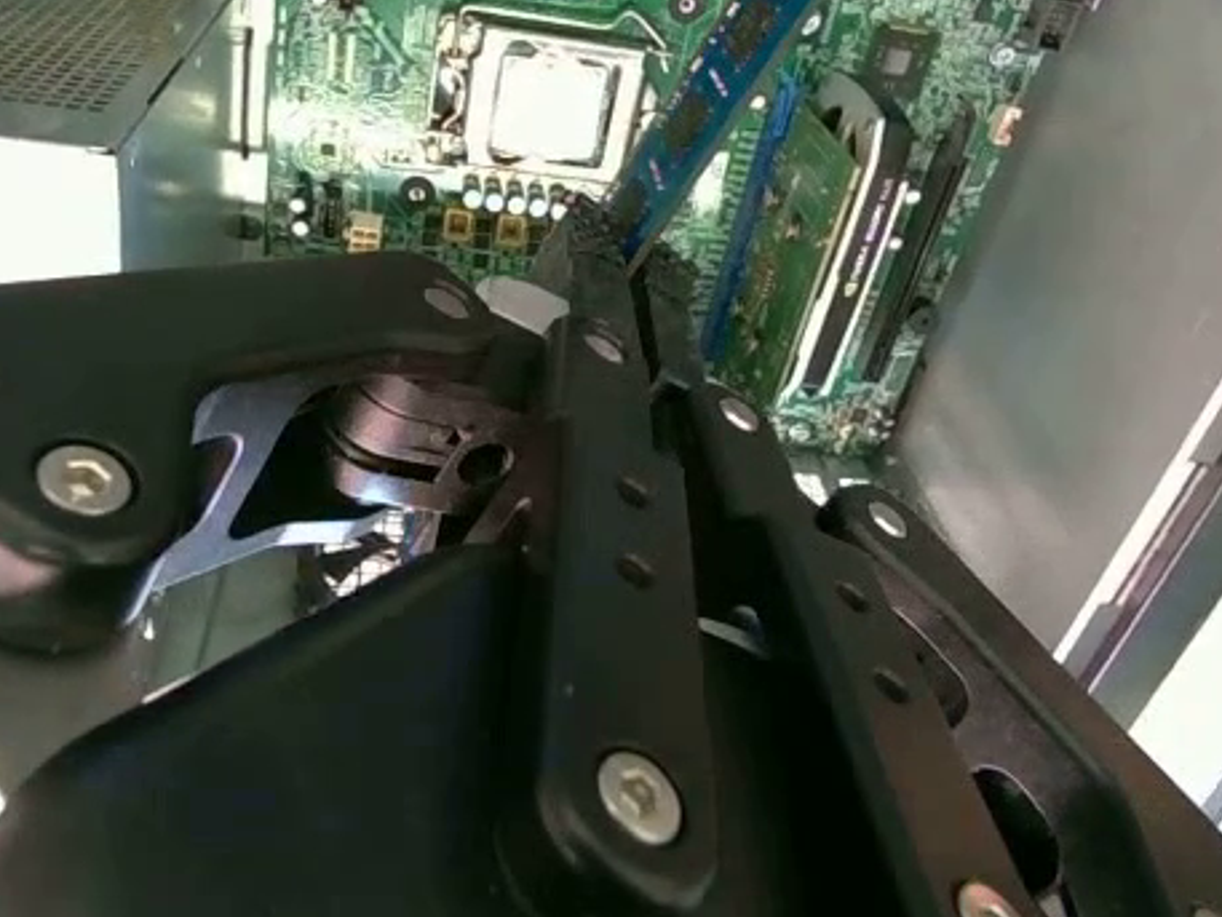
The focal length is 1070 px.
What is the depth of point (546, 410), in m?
0.108
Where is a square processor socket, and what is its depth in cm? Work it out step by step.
Pixel: (552, 105)
Edge pixels: (544, 176), (564, 35)
Size in the image = √((564 − 544)² + (176 − 35)²) = 142 px
Actual size ≈ 4.5 cm
Depth = focal length × actual size / size in the image = 1070 × 4.5 / 142 = 33.9 cm
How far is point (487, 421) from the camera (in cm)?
11.9
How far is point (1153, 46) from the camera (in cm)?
29.4
